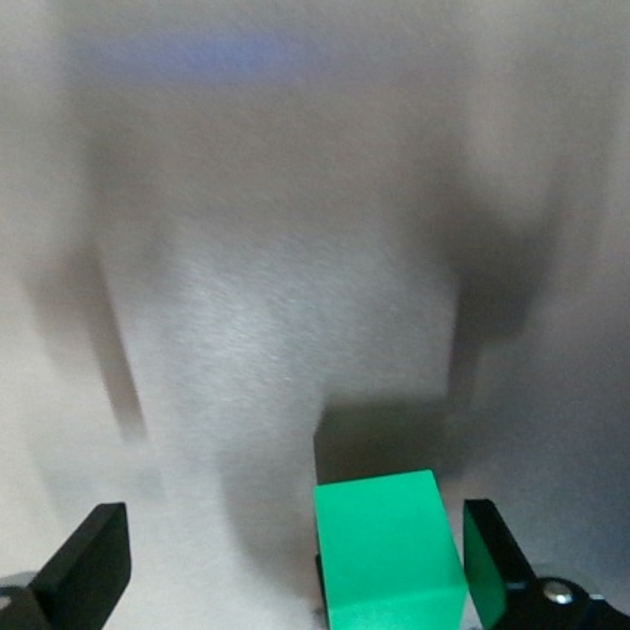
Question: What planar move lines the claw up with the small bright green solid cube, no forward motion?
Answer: 2.5 centimeters to the right, 0.2 centimeters down

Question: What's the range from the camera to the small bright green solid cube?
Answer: Approx. 14.0 centimeters

